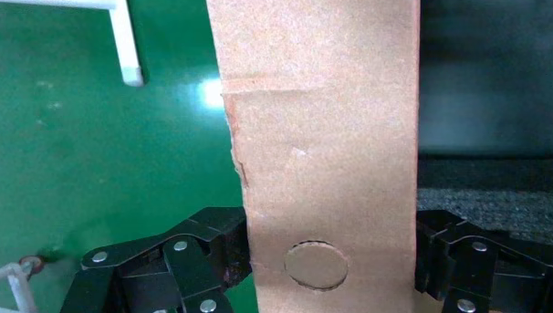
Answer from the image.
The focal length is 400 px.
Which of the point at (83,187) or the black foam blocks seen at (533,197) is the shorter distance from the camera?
The black foam blocks seen at (533,197)
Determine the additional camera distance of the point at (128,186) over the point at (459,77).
25.7 inches
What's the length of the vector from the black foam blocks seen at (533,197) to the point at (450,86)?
5.5 inches
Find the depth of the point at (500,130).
14.9 inches
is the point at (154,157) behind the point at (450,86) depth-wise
Yes
